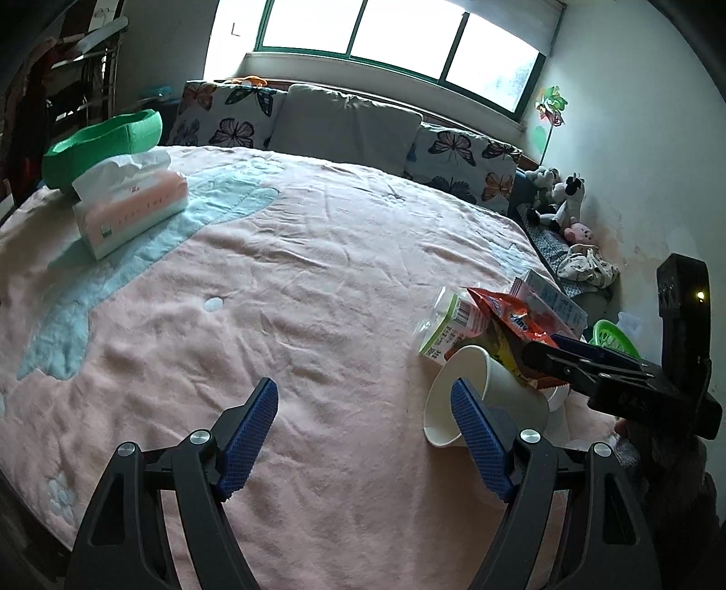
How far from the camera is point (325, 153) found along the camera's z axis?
993 millimetres

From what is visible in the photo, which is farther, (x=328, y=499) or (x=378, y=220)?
(x=378, y=220)

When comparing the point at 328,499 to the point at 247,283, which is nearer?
the point at 328,499

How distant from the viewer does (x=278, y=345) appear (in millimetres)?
216

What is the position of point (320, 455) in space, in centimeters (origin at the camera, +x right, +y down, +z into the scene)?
(-2.8, 9.7, 16.5)

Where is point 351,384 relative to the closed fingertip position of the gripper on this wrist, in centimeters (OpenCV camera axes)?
(-0.8, 2.3, 7.8)

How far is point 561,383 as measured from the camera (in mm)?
172

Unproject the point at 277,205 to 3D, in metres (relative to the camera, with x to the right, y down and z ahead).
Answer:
(-0.119, -0.145, 0.361)

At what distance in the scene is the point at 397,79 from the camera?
136.7 centimetres

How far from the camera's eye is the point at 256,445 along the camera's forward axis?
89 millimetres

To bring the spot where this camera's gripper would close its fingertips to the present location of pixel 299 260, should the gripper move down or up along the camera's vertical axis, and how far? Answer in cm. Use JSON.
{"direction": "up", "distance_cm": 8.7}

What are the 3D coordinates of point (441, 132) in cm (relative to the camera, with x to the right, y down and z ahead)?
(33.8, -75.2, 98.8)

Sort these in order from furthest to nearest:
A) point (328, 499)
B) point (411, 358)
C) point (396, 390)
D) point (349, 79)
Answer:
1. point (349, 79)
2. point (411, 358)
3. point (396, 390)
4. point (328, 499)

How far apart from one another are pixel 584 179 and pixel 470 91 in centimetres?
108.2

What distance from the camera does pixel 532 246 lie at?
1.183 m

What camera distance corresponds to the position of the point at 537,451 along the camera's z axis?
0.065 metres

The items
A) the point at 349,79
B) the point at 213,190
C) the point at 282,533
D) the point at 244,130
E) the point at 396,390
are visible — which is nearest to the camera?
the point at 282,533

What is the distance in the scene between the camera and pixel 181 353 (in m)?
0.183

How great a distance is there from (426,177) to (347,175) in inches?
28.59

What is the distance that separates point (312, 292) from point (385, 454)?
160 millimetres

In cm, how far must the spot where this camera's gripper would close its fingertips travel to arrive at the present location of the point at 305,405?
7.7

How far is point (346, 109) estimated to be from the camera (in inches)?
36.21

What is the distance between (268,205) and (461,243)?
0.297 metres

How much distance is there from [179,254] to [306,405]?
0.217m

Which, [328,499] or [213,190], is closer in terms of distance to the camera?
[328,499]

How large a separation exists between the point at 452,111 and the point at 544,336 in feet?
6.363

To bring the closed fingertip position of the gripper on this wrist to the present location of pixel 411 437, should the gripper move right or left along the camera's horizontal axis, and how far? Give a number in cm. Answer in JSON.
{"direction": "right", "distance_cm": 3.7}
